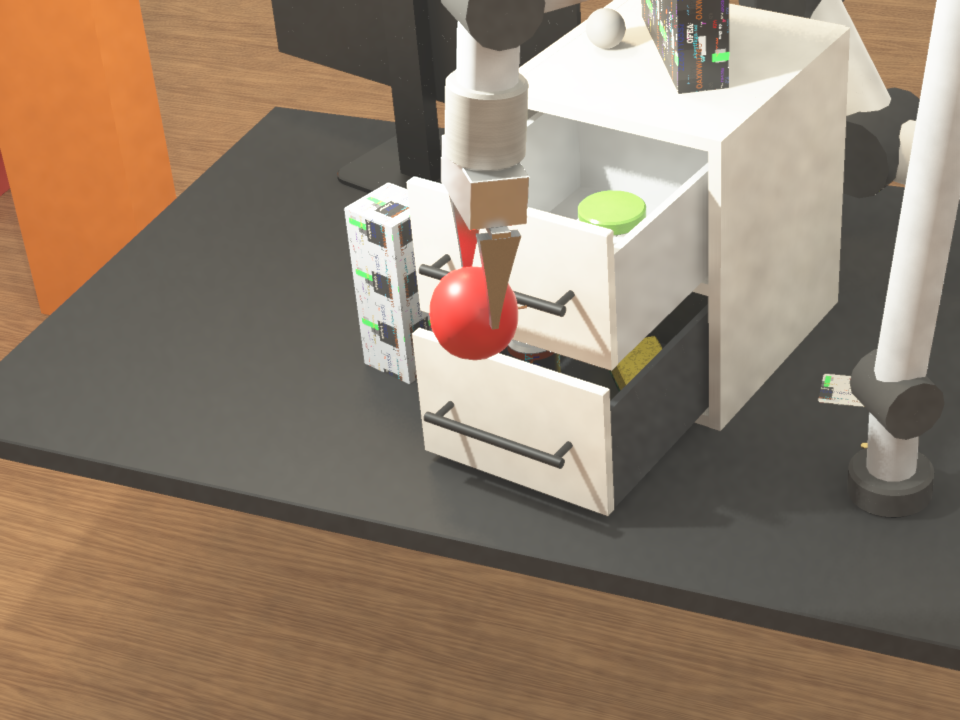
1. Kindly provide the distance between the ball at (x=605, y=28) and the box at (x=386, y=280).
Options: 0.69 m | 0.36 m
0.36 m
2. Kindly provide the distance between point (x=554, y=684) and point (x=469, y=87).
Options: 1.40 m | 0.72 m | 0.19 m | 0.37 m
1.40 m
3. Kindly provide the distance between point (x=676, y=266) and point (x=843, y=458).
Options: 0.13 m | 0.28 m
0.28 m
